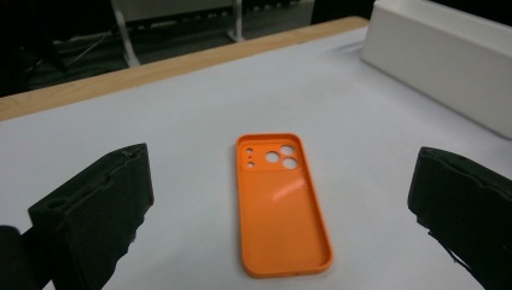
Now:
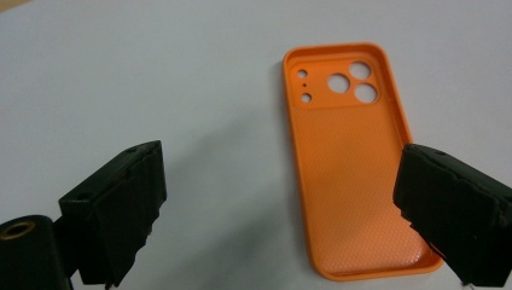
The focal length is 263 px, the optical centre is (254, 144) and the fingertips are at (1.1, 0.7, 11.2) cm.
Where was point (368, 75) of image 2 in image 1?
[292, 153]
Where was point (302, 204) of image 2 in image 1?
[240, 229]
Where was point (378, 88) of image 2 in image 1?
[298, 160]
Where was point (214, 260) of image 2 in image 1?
[172, 265]
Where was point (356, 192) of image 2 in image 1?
[279, 221]
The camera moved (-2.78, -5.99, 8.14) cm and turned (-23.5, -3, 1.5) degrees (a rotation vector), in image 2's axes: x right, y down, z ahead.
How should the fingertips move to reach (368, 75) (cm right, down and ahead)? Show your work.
Same point in image 1: (292, 153)
Lens distortion: small
Without the rotation = (292, 153) rotated by (23.5, 3, -1.5) degrees = (309, 38)
Disparity in x = 309 − 368 = -59 px
Pixels from centre = 309 − 254 = 55 px
Depth = (focal length × move right − pixels from centre × move ahead) ÷ disparity = (263 × (-2.78) − 55 × 8.14) ÷ (-59) = (-731.14 − 447.7) ÷ (-59) = -1178.84 ÷ (-59) = 20.0 cm
Right of the camera = (x − centre x) × depth ÷ focal length = (368 − 254) × 20.0 ÷ 263 = 8.7 cm
Down from the camera = (y − centre y) × depth ÷ focal length = (75 − 144) × 20.0 ÷ 263 = -5.2 cm
From the fingertips = (right, down, depth) − fingertips = (8.7, -5.2, 20.0) − (1.1, 0.7, 11.2) = (7.6, -5.9, 8.8) cm
Between the fingers? no
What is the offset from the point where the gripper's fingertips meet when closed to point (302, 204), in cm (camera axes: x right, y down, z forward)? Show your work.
Same point in image 1: (240, 229)
Lens distortion: small
Without the rotation = (240, 229) rotated by (23.5, 3, -1.5) degrees = (255, 118)
Disparity in y = 118 − 204 = -86 px
Pixels from centre = 118 − 144 = -26 px
Depth = (focal length × move down − pixels from centre × move ahead) ÷ disparity = (263 × (-5.99) − (-26) × 8.14) ÷ (-86) = (-1575.37 − (-211.64)) ÷ (-86) = -1363.73 ÷ (-86) = 15.9 cm
Right of the camera = (x − centre x) × depth ÷ focal length = (302 − 254) × 15.9 ÷ 263 = 2.9 cm
Down from the camera = (y − centre y) × depth ÷ focal length = (204 − 144) × 15.9 ÷ 263 = 3.6 cm
From the fingertips = (right, down, depth) − fingertips = (2.9, 3.6, 15.9) − (1.1, 0.7, 11.2) = (1.8, 2.9, 4.7) cm
Between the fingers? no
